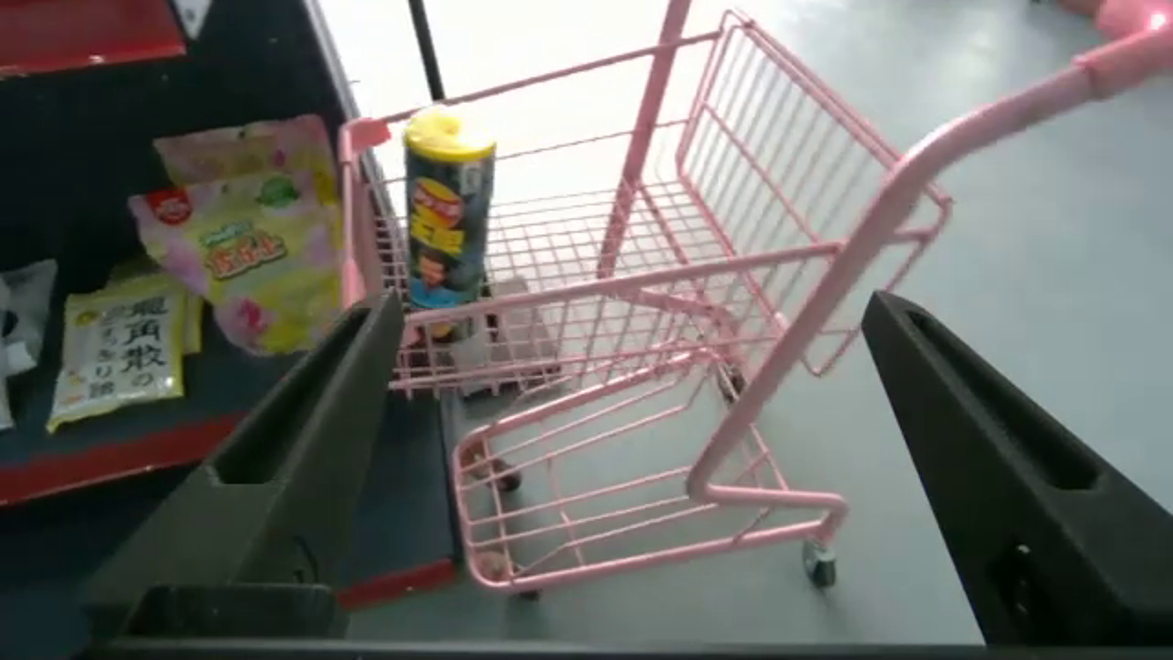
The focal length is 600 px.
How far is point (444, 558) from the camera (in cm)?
91.6
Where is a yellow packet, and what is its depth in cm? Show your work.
Location: (123, 319)
Edges: (62, 354), (180, 357)
Size in the image = √((180 - 62)² + (357 - 354)²) = 118 px
True size ≈ 12.7 cm
Depth = focal length × true size / size in the image = 600 × 12.7 / 118 = 64.6 cm
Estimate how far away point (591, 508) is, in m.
1.08
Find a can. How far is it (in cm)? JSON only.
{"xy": [449, 153], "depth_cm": 42.3}
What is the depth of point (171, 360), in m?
0.67
